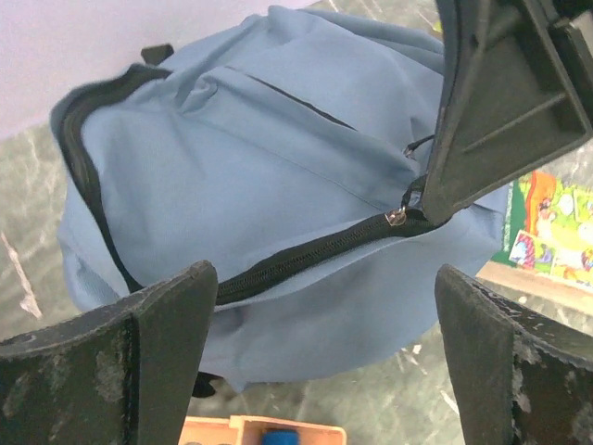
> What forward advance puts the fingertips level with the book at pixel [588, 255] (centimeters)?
12.9 cm.
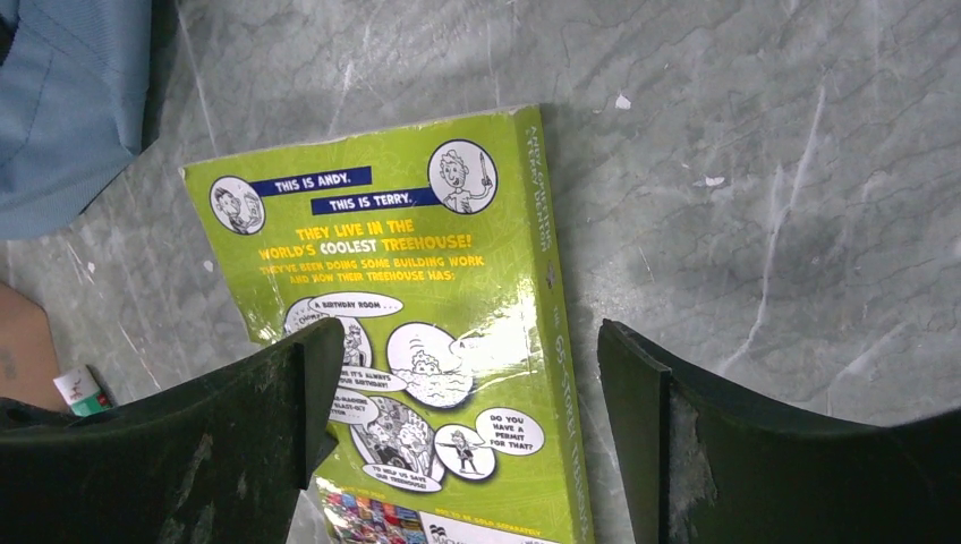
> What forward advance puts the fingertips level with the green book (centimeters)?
3.6 cm.
